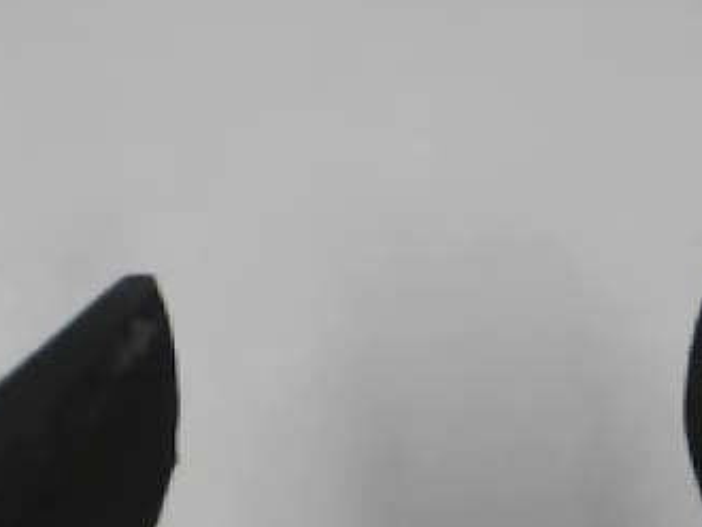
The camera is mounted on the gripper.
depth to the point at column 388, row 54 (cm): 36.7
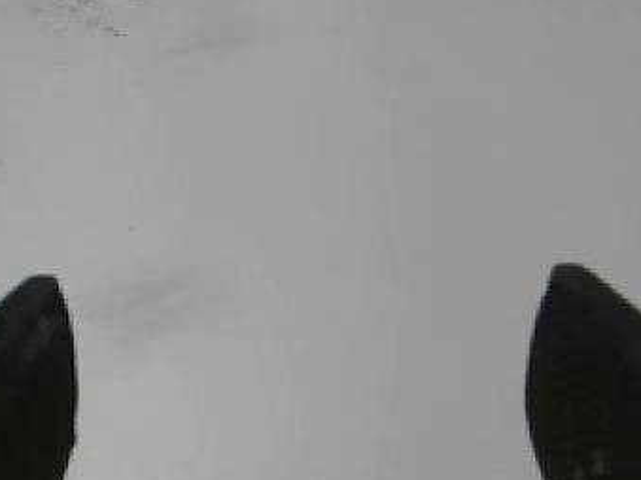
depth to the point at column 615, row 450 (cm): 10.0
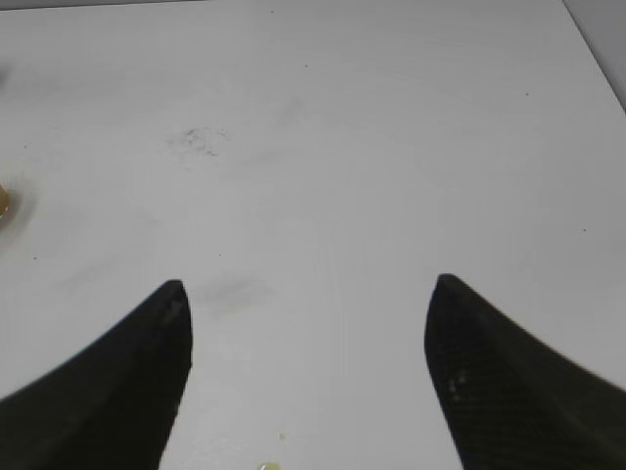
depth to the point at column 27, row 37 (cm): 61.0
